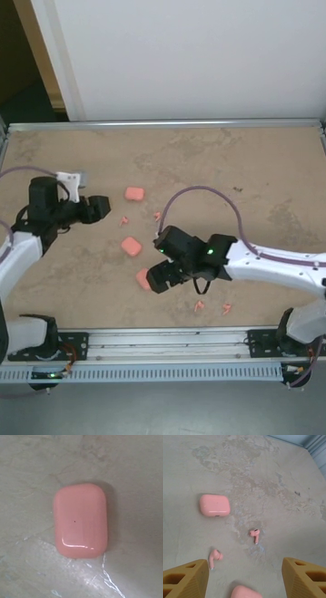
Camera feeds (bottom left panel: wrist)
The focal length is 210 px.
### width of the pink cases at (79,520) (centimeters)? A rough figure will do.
About 4 centimetres across.

